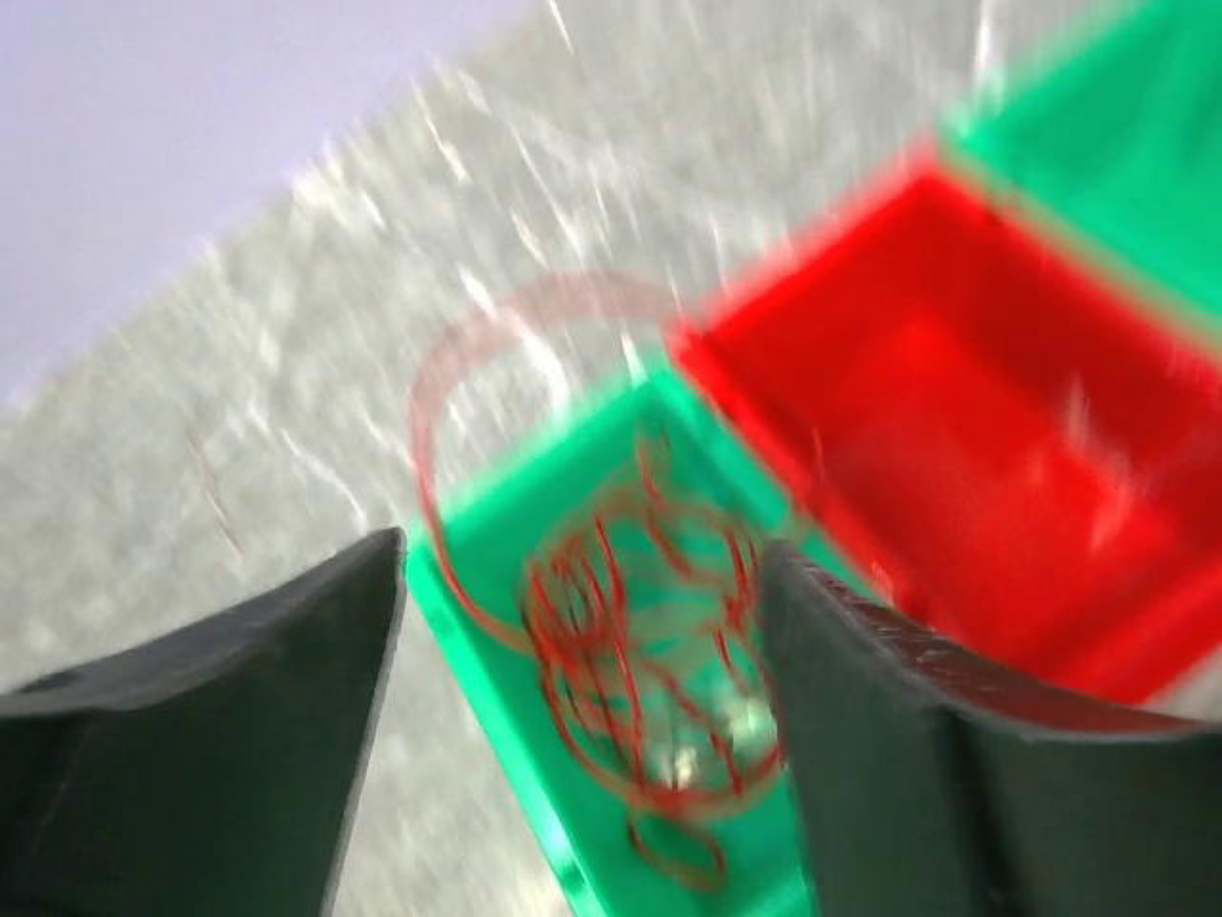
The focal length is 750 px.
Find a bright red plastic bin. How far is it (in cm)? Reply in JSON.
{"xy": [969, 405], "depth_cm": 30.2}
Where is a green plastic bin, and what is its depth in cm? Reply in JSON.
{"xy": [503, 520], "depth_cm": 26.9}
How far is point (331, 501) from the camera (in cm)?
38.5
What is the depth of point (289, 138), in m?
0.479
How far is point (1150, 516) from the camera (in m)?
0.267
